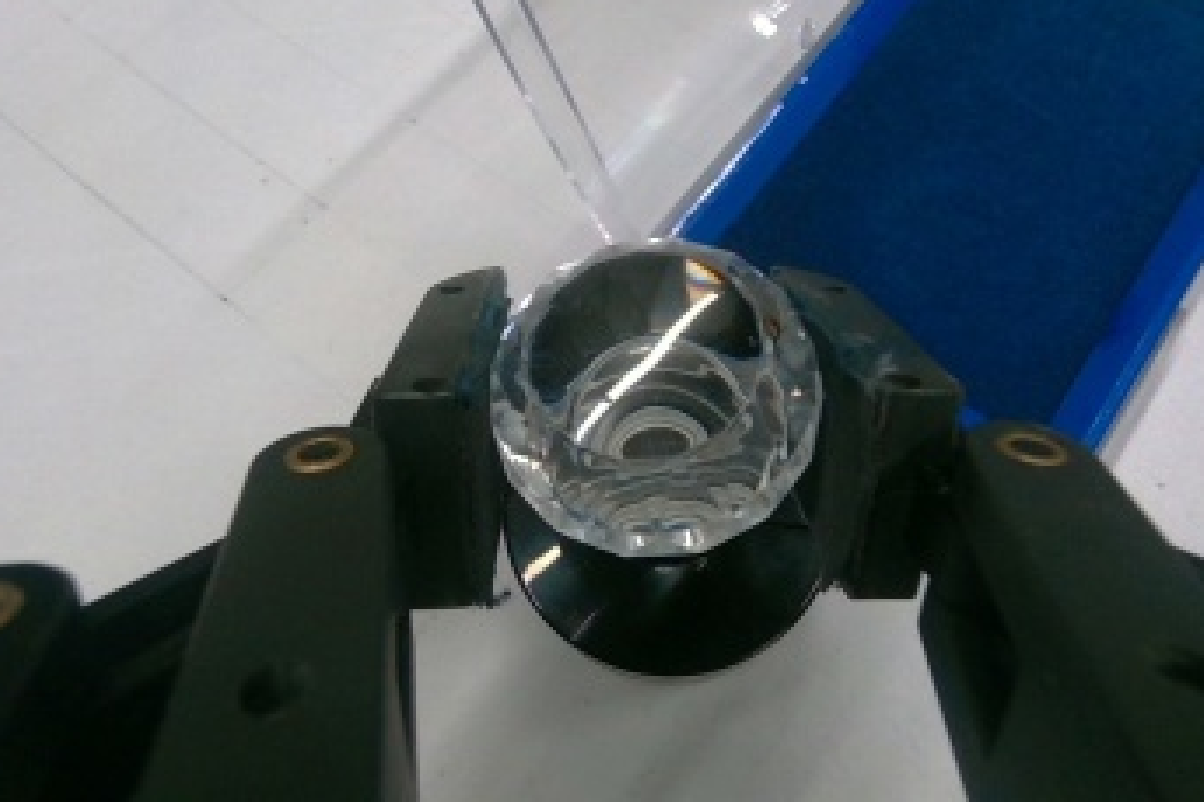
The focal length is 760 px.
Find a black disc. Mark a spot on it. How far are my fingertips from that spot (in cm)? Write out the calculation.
Where the fingertips would meet: at (633, 349), depth ≈ 10.8 cm
Black disc: at (666, 618), depth ≈ 10.0 cm
Forward = object depth - fingertip depth = 10.0 - 10.8 = -0.8 cm
Right of the fingertips ≈ 0.4 cm
Down from the fingertips ≈ 3.6 cm
Distance = sqrt(forward^2 + right^2 + down^2) = sqrt((-0.8)^2 + 0.4^2 + 3.6^2) = 3.7 cm
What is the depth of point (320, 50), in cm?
19.2
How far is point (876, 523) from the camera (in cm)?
8.6
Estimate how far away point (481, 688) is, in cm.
13.3
